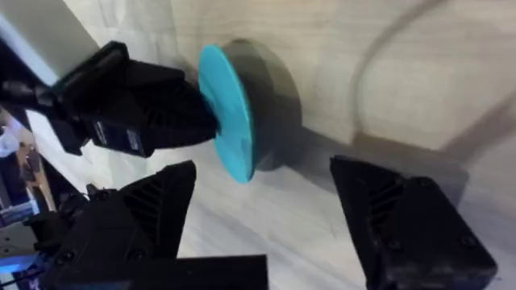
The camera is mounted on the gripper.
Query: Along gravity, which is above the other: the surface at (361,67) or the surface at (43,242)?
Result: It's the surface at (43,242).
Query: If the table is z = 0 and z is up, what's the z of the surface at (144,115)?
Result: Its height is 7.1 cm.
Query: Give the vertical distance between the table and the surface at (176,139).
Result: It's 5.2 cm up.
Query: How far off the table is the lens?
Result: The camera is at 18.0 cm.
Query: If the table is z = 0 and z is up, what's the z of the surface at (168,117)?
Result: Its height is 5.2 cm.
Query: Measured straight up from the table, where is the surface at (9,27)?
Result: It's 12.8 cm up.
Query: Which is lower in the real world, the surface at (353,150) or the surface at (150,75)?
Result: It's the surface at (353,150).
